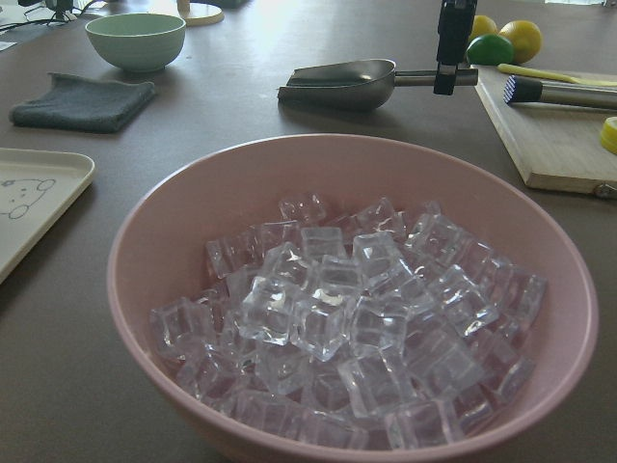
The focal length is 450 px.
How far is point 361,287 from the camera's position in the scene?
0.233 m

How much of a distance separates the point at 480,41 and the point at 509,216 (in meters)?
0.510

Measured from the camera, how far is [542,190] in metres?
0.418

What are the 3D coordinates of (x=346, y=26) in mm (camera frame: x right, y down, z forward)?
(74, -410, 885)

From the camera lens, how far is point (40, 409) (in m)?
0.230

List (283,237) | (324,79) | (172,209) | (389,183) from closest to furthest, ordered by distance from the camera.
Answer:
(172,209) → (283,237) → (389,183) → (324,79)

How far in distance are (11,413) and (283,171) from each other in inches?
7.81

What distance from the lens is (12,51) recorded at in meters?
0.694

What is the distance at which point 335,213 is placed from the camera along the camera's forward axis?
0.298 metres

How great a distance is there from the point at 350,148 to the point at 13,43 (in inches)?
31.15

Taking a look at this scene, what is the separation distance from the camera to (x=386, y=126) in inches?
20.40

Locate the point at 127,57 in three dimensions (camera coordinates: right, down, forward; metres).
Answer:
(-0.245, -0.239, 0.605)

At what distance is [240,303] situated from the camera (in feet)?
0.755

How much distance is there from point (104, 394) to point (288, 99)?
16.79 inches

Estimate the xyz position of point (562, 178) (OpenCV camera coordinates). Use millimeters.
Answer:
(230, -50, 407)

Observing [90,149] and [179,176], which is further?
[90,149]

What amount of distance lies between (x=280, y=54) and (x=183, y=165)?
0.376 meters

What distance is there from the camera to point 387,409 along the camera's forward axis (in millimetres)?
185

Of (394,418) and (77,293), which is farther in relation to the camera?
(77,293)

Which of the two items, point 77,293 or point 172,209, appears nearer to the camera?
point 172,209

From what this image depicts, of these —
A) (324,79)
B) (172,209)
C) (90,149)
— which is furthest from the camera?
(324,79)

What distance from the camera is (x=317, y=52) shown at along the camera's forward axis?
742mm

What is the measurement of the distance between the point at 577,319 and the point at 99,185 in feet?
1.227
